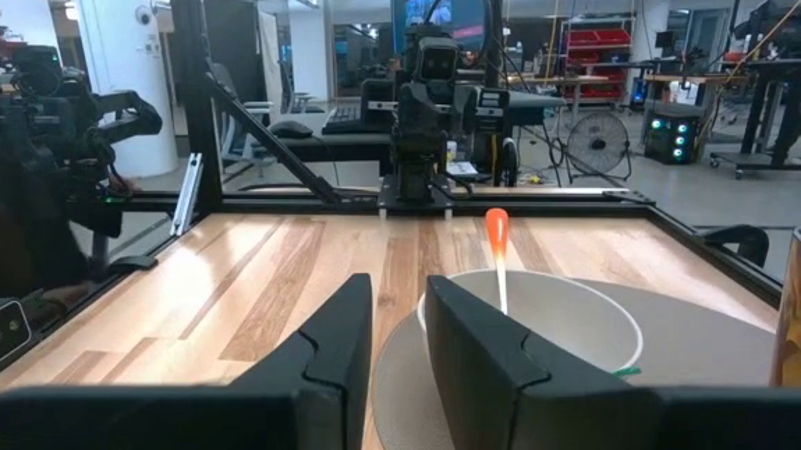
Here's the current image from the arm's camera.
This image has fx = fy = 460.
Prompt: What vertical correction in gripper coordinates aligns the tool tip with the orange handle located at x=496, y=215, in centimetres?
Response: down 9.3 cm

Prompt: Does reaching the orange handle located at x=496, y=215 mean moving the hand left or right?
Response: right

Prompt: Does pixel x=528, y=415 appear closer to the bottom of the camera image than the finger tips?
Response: yes

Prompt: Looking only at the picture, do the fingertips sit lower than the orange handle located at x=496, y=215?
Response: yes

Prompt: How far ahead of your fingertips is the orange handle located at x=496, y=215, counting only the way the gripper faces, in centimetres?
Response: about 30.0 cm

